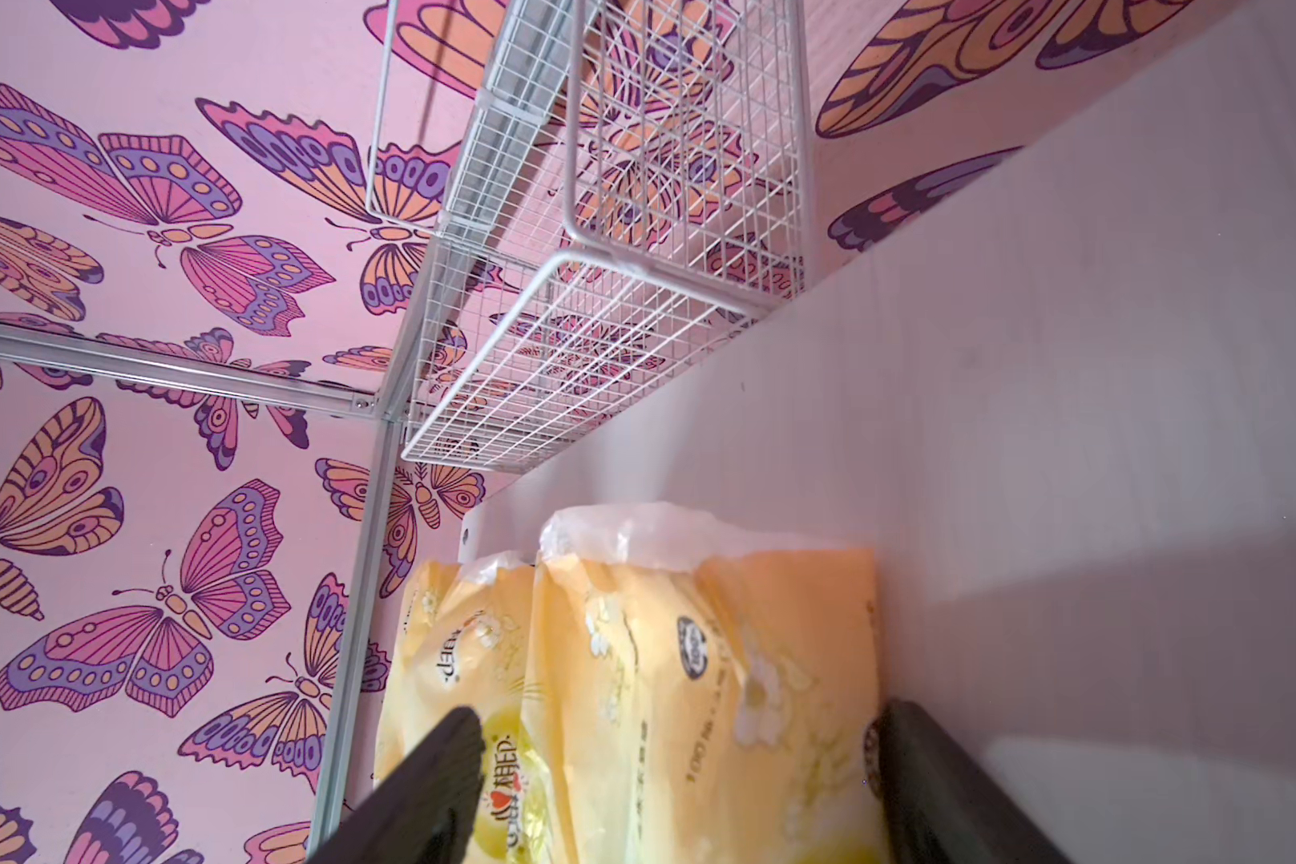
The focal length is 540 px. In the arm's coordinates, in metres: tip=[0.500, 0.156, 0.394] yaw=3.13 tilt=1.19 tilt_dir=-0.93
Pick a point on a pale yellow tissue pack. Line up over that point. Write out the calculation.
Pale yellow tissue pack: at (462, 642)
Where the gripper would land: (825, 727)
Gap right in the picture ~ -0.118 m
Gap up in the picture ~ 0.016 m
Picture right, in the arm's axes = (cos(yaw), sin(yaw)) = (cos(3.13), sin(3.13)) = (-1.000, 0.012)
Picture up, in the arm's axes = (-sin(yaw), cos(yaw)) = (-0.012, -1.000)
Move = gap right * picture right + gap up * picture up = -0.118 * (-1.000, 0.012) + 0.016 * (-0.012, -1.000) = (0.118, -0.017) m
New position = tip + move = (0.500, 0.156) + (0.118, -0.017) = (0.618, 0.139) m
Distance to move = sqrt(0.118**2 + (-0.017)**2) = 0.119 m
Already lined up (within 0.02 m)? 0.119 >= 0.02, so no
